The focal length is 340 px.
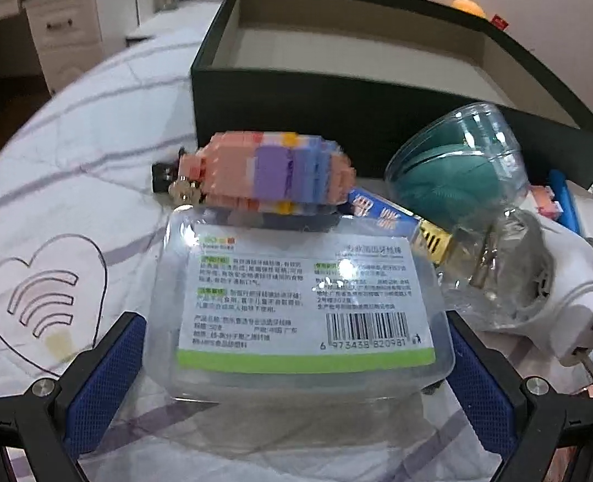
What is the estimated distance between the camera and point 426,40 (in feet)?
1.020

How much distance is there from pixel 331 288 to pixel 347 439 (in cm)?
5.2

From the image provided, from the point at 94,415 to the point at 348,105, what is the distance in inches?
5.71

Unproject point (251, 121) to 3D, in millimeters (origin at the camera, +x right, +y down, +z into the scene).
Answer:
(-20, -52, 141)

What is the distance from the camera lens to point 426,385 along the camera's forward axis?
0.282ft

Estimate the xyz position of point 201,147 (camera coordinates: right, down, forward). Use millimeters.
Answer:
(-45, -44, 151)

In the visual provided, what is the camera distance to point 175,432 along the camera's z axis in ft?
0.297

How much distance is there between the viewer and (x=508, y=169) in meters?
0.120

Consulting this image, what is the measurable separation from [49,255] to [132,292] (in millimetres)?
46

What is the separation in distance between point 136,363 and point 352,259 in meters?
0.076

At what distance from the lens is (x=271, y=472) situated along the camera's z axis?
8.7 centimetres

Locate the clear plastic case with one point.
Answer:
(303,301)

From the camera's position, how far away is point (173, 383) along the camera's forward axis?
0.250ft

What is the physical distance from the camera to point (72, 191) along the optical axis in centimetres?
13.9

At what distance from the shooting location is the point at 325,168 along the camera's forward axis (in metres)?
0.097

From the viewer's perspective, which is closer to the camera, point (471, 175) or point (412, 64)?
point (471, 175)

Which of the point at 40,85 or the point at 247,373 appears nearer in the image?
the point at 247,373
